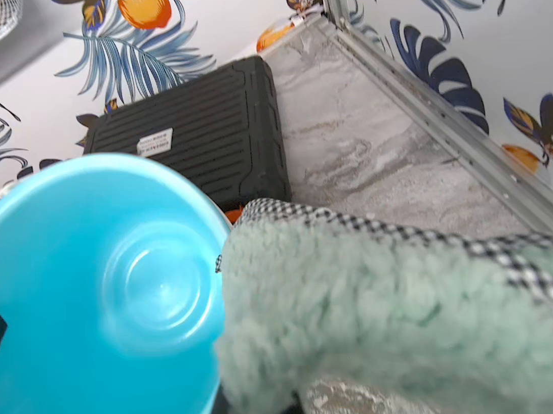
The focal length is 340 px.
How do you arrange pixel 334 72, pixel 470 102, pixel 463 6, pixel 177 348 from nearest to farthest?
pixel 177 348, pixel 463 6, pixel 470 102, pixel 334 72

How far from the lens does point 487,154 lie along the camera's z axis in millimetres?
446

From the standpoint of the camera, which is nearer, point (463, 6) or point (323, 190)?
point (463, 6)

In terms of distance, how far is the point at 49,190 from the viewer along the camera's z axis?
21.7cm

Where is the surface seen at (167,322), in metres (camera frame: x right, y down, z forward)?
(-0.081, 0.077, 0.256)

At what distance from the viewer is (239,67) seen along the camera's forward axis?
1.826ft

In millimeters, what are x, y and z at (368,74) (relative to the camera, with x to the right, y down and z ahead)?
(155, -211, 562)

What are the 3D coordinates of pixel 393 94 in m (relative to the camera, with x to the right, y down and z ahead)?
(0.184, -0.168, 0.529)

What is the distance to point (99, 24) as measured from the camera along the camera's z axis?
52.4 cm

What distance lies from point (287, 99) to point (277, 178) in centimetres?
20.5

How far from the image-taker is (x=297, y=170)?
52.4 cm

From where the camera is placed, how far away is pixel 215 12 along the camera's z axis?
591mm

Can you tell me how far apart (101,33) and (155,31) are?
90 mm

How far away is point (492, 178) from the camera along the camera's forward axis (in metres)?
0.429

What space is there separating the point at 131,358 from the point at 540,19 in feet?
1.421

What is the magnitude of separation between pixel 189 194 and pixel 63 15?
494 millimetres

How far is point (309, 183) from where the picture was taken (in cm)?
50.8

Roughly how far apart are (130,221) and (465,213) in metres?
0.374

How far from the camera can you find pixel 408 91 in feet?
1.724

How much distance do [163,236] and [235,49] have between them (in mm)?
519

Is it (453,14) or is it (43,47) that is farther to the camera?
(43,47)

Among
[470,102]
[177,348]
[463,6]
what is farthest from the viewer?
[470,102]

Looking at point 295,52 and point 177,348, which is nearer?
point 177,348
